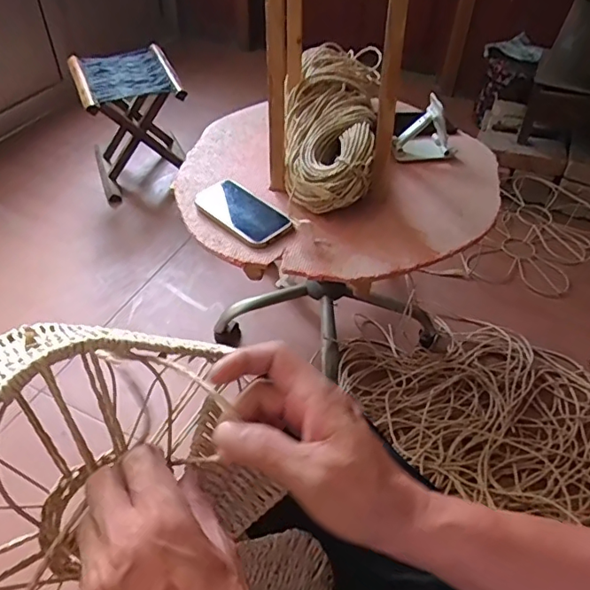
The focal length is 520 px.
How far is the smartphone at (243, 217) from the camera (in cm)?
82.0
